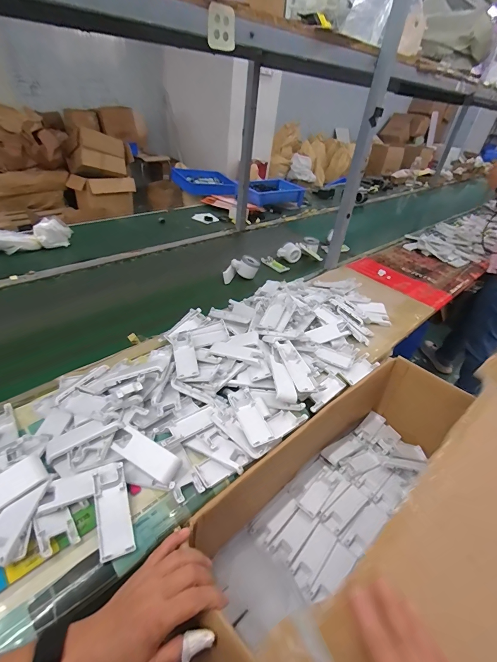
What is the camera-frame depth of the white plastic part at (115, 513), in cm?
40.7
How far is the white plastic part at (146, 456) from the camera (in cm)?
45.9
